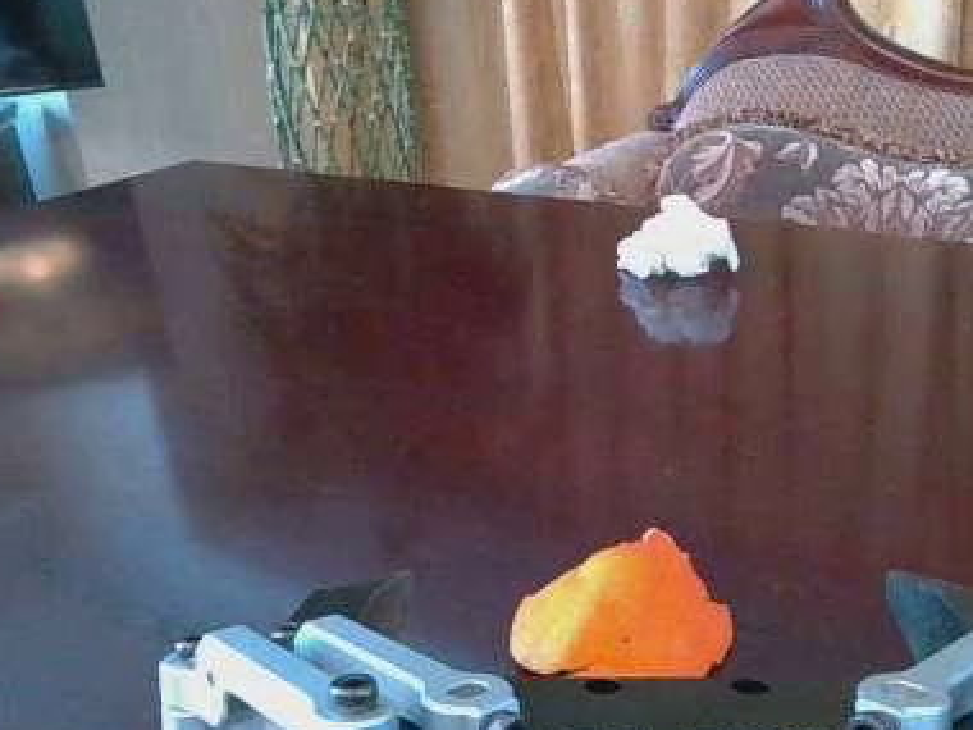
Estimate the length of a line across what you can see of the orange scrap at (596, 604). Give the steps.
True span ≈ 4.8 cm
Edges: (518, 604), (725, 604)
Span in the image = 725 − 518 = 207 px
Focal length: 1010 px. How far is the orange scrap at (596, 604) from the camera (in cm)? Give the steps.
Distance = focal length × true span ÷ span in the image = 1010 × 4.8 ÷ 207 = 23.4 cm
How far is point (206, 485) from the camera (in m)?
0.32
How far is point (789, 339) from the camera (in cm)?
38.6
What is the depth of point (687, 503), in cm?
28.9
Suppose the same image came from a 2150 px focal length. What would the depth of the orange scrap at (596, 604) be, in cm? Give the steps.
Distance = focal length × true span ÷ span in the image = 2150 × 4.8 ÷ 207 = 49.9 cm
